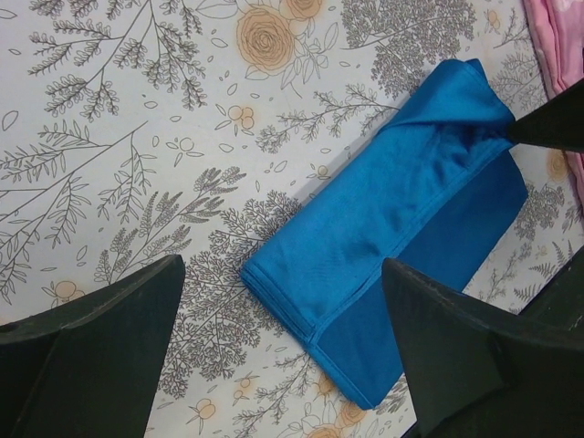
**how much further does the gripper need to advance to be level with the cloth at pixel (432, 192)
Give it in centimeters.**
11.4 cm.

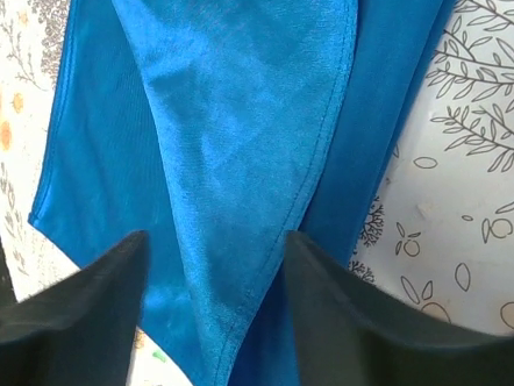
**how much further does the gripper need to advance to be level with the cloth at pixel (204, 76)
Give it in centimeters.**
9.0 cm.

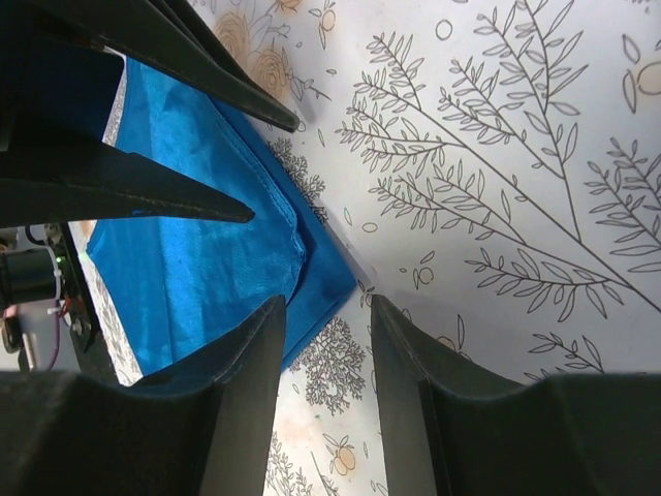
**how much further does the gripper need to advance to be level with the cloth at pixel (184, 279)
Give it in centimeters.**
7.8 cm.

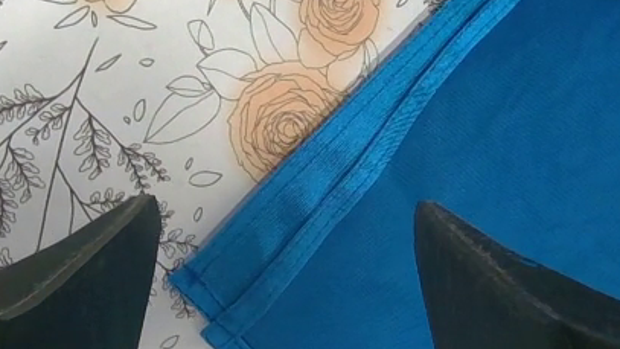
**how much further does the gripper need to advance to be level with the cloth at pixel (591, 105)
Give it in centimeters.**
6.7 cm.

